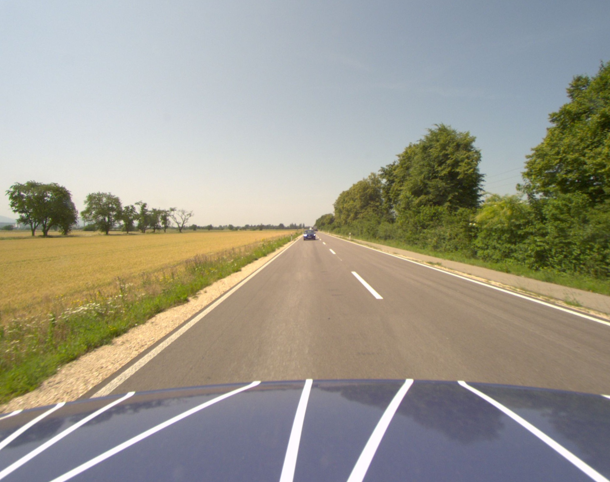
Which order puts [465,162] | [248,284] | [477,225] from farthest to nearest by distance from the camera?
1. [465,162]
2. [477,225]
3. [248,284]

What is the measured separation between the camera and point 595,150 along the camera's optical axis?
12.8m

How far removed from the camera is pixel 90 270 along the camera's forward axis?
54.0 feet

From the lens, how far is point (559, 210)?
1105 cm

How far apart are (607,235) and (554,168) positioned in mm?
4581

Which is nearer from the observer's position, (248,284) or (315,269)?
(248,284)

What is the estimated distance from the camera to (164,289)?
918 centimetres

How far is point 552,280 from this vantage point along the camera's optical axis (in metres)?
10.4

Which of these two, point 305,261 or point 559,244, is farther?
point 305,261

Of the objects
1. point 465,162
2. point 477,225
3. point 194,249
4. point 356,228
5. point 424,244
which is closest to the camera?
point 477,225

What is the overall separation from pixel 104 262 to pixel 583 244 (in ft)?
83.2

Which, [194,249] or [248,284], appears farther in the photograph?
[194,249]

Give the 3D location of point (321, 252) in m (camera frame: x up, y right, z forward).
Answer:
(-0.77, 1.15, 20.76)

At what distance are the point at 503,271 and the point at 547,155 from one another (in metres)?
5.65

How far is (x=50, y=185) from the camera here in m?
77.0

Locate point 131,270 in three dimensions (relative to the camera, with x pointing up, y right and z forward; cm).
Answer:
(-158, -930, 1619)

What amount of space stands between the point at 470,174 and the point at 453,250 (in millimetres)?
9530

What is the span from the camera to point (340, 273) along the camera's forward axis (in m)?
10.8

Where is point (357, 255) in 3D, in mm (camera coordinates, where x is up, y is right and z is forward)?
(-867, 3249, 18301)

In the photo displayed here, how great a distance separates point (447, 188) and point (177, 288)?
28.0m

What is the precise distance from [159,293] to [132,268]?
1015 cm

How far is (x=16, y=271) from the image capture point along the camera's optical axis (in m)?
16.6

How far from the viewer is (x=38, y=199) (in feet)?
252
